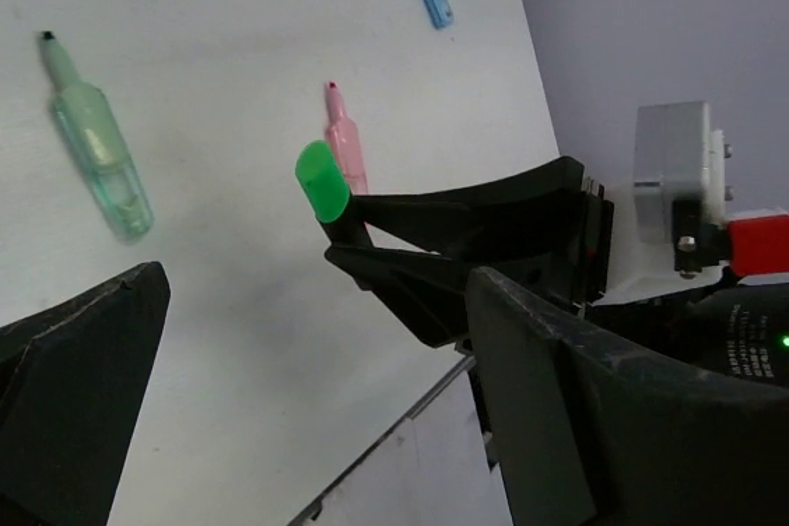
The object referred to as the pale green marker at [81, 105] is roughly 11.9 cm long.
The real width of the pale green marker at [81, 105] is roughly 2.8 cm.
In the comparison between the pale green marker at [81, 105] and the pink-capped marker at [342, 136], the closer to the camera is the pale green marker.
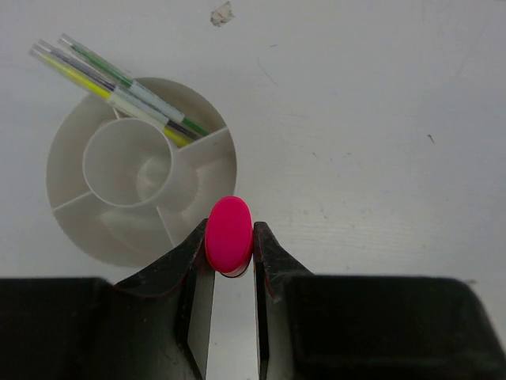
The object referred to as the pink-capped marker at [229, 229] is roughly 3.2 cm long.
The real width of the pink-capped marker at [229, 229] is roughly 1.8 cm.
In the comparison between the pale green marker at [107, 69] and the pink-capped marker at [229, 229], the closer to the camera is the pink-capped marker.
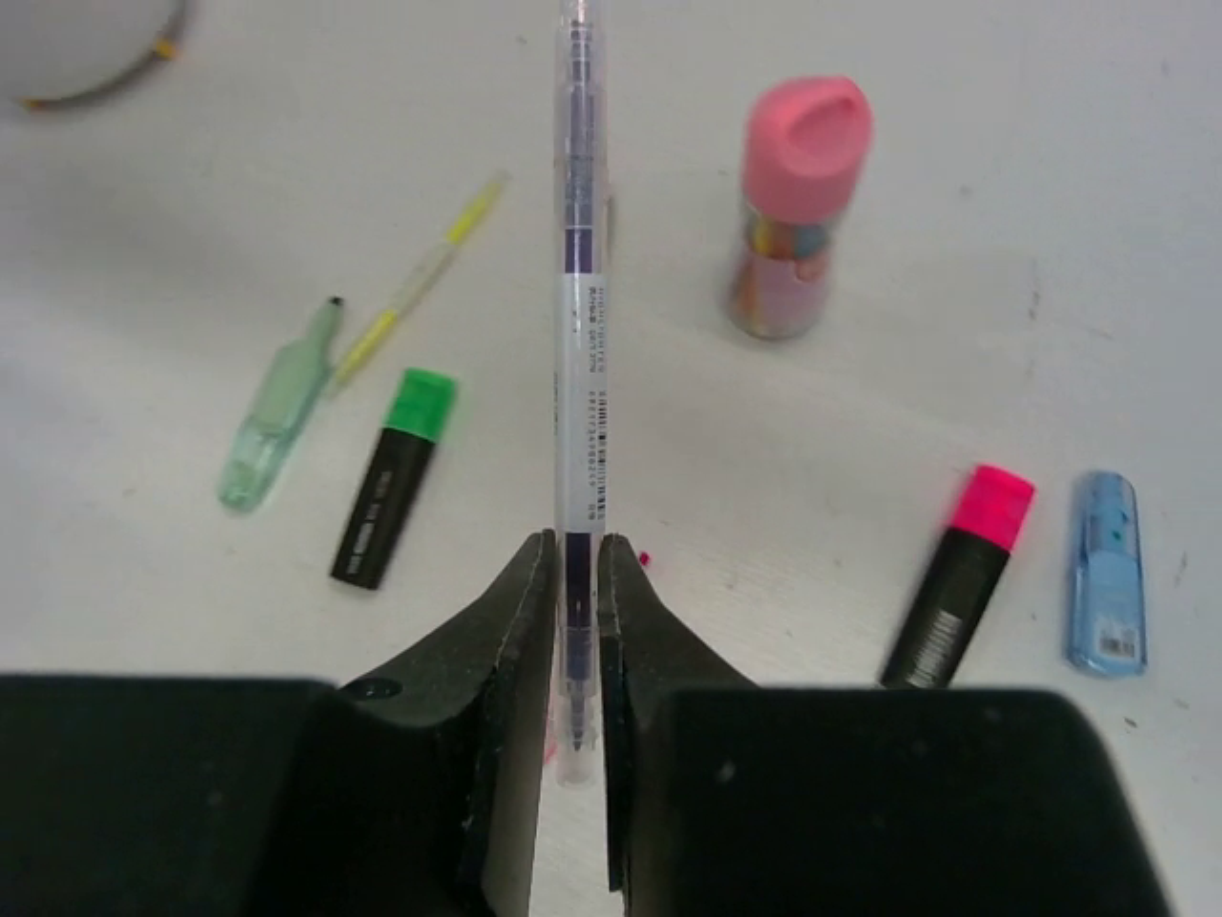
The object referred to as the black green-capped short marker is roughly 10.5 cm long.
The real width of the black green-capped short marker is roughly 2.6 cm.
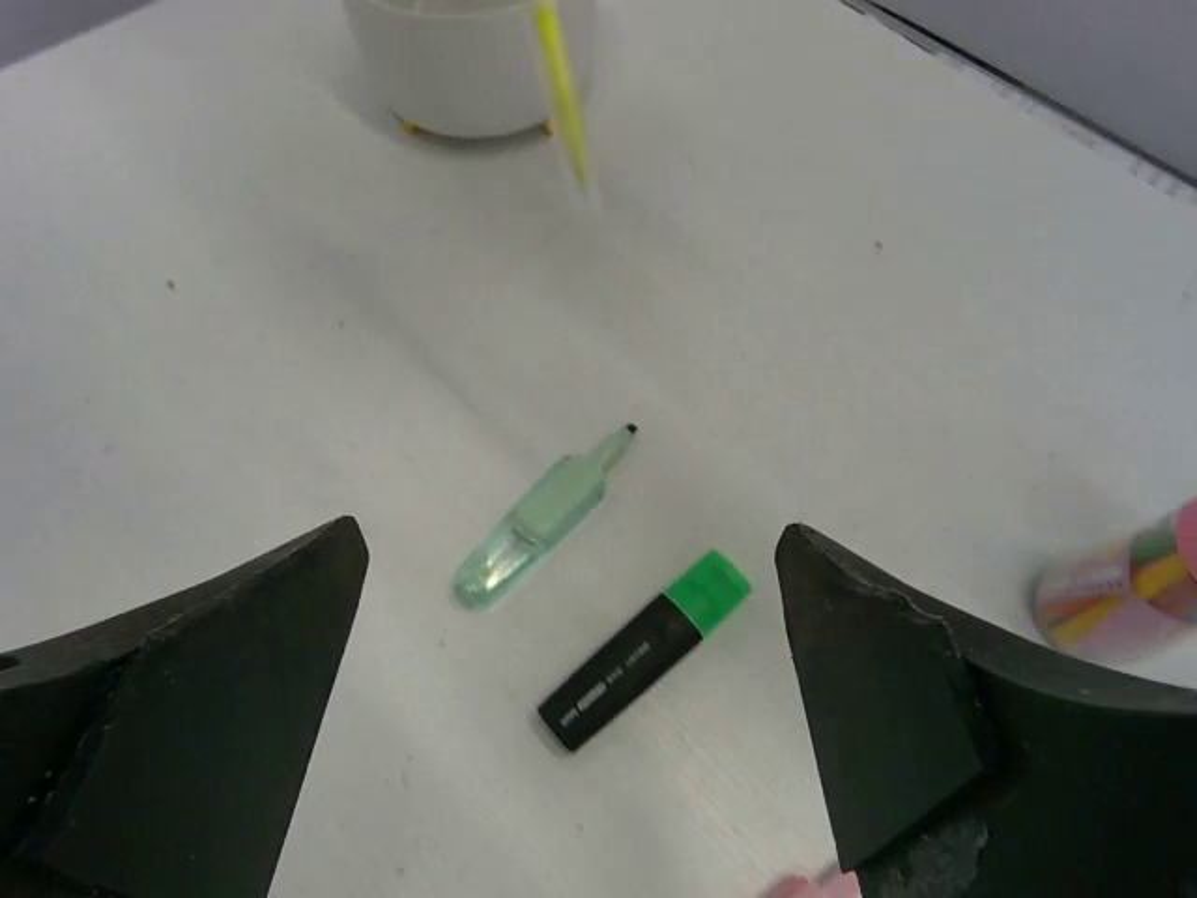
The object referred to as the green-capped black marker at [679, 618] is roughly 10.4 cm long.
The real width of the green-capped black marker at [679, 618] is roughly 2.6 cm.
